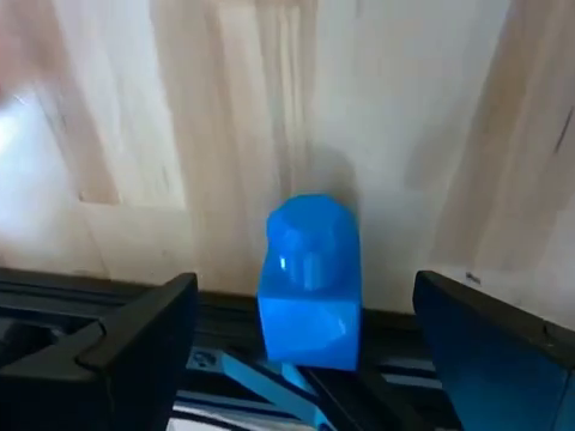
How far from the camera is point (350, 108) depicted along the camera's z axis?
11.0 cm

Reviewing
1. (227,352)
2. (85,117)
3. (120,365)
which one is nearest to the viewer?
(120,365)

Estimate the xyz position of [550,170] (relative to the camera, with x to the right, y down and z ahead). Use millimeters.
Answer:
(76, -13, 114)

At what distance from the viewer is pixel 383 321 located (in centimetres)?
15.8

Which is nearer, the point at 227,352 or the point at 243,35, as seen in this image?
the point at 243,35

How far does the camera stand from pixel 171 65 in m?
0.11

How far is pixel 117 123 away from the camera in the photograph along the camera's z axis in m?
0.12

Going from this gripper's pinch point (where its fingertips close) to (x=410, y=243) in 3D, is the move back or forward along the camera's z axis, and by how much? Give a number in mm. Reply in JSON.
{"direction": "forward", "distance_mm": 28}

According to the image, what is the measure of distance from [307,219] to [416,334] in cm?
7.5

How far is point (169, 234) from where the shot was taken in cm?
15.1

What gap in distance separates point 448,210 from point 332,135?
0.150 feet

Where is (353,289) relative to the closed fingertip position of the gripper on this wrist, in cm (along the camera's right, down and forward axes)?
(1.4, 0.2, 0.7)

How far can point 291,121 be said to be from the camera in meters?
0.12

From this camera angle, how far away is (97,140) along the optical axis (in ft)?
0.42

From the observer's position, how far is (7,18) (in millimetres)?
105

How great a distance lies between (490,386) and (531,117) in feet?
0.23

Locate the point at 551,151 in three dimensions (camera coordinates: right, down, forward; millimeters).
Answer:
(74, -18, 110)

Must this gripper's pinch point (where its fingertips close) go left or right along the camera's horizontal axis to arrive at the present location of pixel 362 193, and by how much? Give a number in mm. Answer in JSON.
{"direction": "right", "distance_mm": 18}

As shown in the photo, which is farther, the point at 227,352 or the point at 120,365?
the point at 227,352

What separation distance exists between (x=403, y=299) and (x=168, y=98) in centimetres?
11.4

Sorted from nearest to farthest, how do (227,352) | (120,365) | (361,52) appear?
(120,365), (361,52), (227,352)

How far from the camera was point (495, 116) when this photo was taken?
106mm

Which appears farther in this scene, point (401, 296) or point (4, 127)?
point (401, 296)

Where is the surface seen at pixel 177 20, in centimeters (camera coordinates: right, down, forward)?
(-2.9, -5.1, 10.0)

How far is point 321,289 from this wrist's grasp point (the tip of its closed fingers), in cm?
0.9

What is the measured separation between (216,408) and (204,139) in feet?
0.46

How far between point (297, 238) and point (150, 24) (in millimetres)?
71
